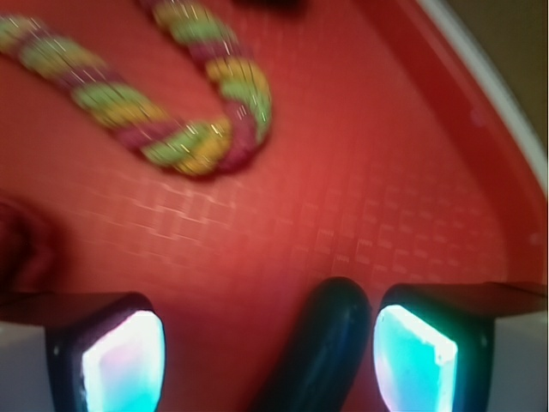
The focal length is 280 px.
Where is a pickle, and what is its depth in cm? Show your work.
Location: (322, 348)
Endpoints: (289, 340), (355, 375)
Apparent span = √((355 − 289)² + (375 − 340)²) = 75 px
True span ≈ 2.3 cm
Distance = focal length × true span ÷ apparent span = 280 × 2.3 ÷ 75 = 8.6 cm
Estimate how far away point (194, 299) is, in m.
0.100
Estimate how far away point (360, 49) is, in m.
0.129
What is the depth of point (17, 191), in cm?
9.7
